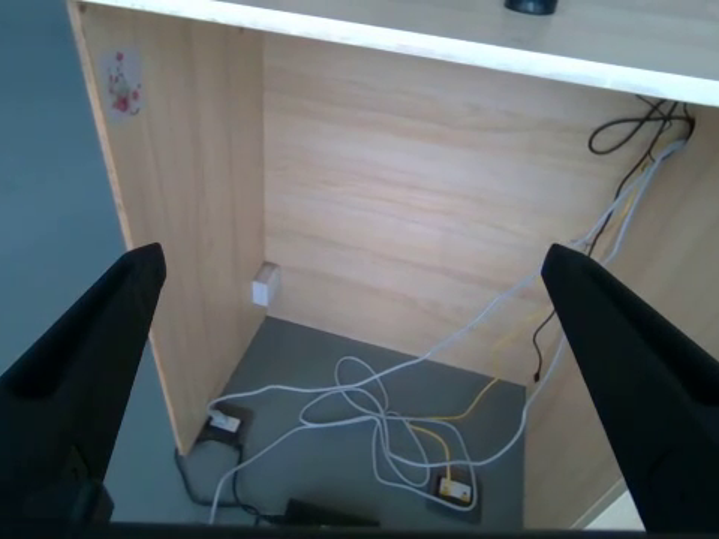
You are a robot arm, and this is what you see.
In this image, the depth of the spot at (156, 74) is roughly 0.62 metres.
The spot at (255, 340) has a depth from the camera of 1.31 metres.
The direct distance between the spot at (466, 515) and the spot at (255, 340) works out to 0.66 metres.
